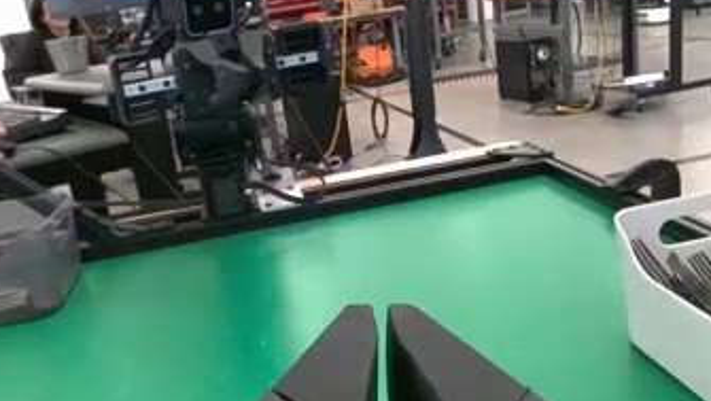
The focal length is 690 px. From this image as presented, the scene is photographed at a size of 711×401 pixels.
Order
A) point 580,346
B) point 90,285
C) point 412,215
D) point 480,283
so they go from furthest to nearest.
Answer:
1. point 412,215
2. point 90,285
3. point 480,283
4. point 580,346

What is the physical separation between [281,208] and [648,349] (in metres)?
0.437

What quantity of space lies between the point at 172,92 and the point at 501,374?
0.527 metres

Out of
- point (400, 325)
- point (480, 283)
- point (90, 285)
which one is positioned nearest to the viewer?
point (400, 325)

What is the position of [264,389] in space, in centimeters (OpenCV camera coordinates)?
(-6.0, 12.4, 44.8)

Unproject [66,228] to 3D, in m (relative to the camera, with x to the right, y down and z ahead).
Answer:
(-0.278, 0.027, 0.648)

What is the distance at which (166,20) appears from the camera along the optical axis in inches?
24.00

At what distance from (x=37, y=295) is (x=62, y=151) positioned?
50.6cm

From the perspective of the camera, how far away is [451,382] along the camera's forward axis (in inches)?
3.05

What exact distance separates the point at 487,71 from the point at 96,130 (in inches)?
179.79

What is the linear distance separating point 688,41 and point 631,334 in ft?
19.027

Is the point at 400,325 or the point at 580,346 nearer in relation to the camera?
the point at 400,325

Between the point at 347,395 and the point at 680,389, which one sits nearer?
the point at 347,395

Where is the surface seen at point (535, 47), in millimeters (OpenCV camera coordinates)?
(1228, -1045, 4844)

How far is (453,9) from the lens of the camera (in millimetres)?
5091

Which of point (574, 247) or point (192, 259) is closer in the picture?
point (574, 247)

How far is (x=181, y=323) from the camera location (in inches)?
21.92

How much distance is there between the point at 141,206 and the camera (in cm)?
86.0

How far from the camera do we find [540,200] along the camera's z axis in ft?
2.390

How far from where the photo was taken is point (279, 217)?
76.2cm

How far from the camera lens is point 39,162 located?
1.027 metres

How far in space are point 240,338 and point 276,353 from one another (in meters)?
0.042

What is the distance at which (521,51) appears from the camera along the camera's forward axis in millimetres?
4912
